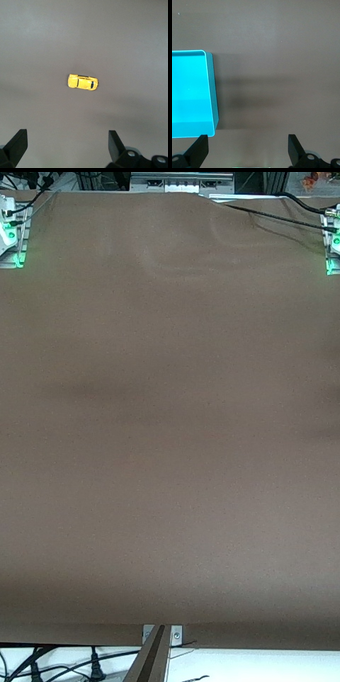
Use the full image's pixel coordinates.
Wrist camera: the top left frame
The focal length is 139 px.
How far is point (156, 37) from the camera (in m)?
0.46
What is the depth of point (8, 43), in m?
0.50
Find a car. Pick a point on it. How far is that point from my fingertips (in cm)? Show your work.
Where the fingertips would meet: pixel (68, 133), depth: about 16.4 cm
Car: pixel (83, 82), depth: about 46.9 cm
Forward = object depth - fingertip depth = 46.9 - 16.4 = 30.5 cm
Right of the fingertips: about 2.8 cm
Down from the fingertips: about -6.1 cm
Distance = sqrt(forward^2 + right^2 + down^2) = sqrt(30.5^2 + 2.8^2 + (-6.1)^2) = 31.2 cm
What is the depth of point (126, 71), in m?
0.48
